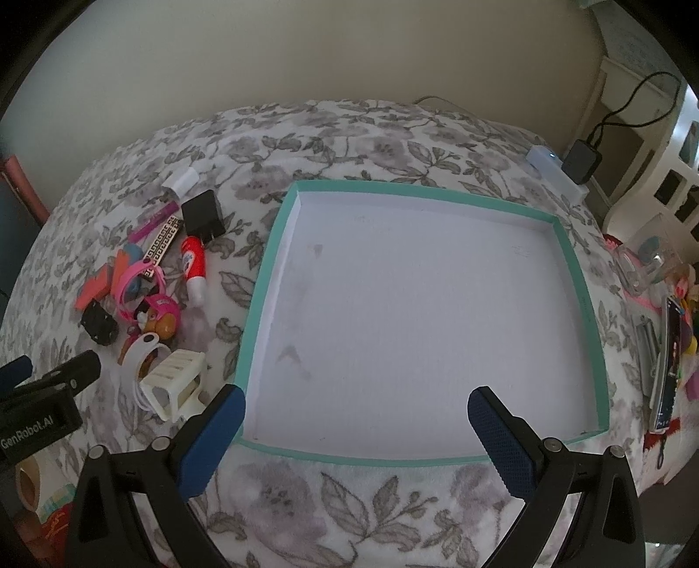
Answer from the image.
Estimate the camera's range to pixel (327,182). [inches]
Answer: 10 in
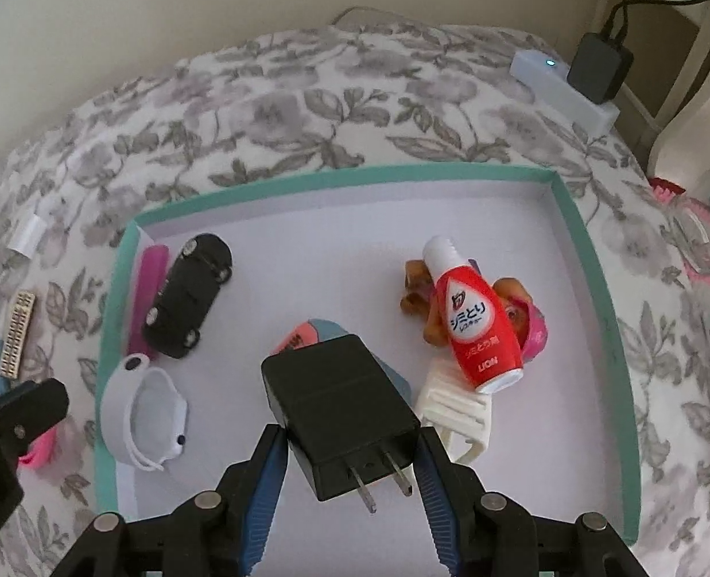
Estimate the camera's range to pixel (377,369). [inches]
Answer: 5 in
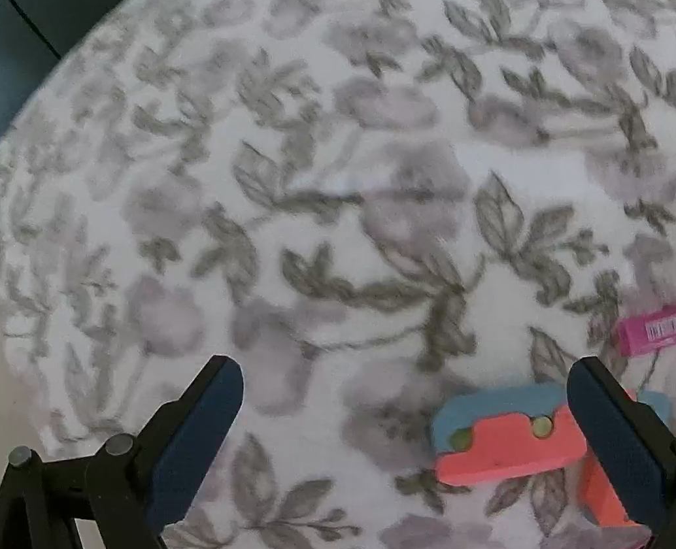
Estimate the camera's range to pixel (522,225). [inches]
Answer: 8 in
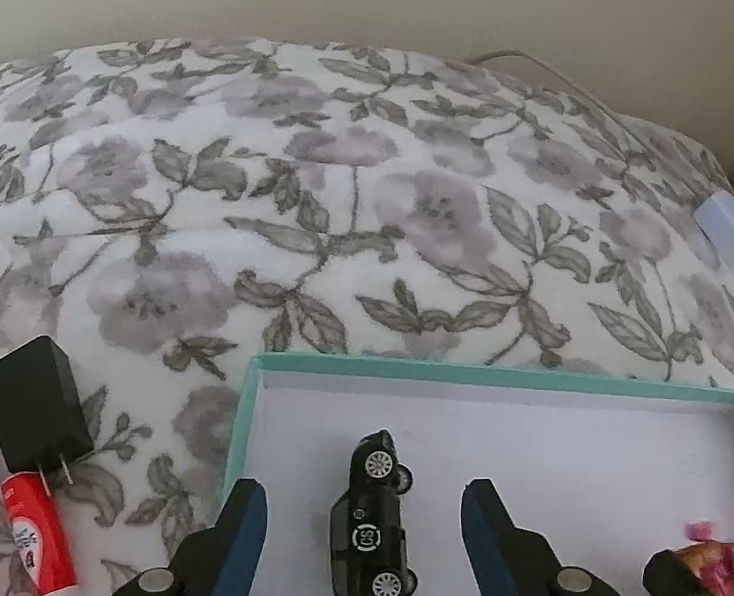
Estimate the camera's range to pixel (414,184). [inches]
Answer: 11 in
